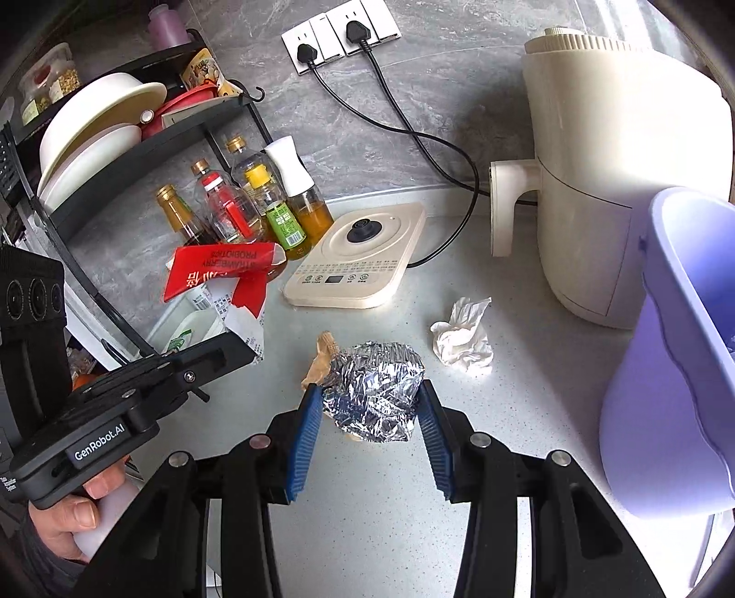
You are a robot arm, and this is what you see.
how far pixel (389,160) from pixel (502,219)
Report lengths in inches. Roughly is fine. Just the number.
9
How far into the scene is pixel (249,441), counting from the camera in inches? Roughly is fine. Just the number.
3
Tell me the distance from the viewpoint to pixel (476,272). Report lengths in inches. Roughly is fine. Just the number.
13
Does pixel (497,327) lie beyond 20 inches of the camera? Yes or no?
no
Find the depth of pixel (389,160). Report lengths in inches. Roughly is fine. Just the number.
16
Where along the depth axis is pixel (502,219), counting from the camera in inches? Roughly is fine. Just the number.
10
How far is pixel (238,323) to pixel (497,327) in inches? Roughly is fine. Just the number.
9
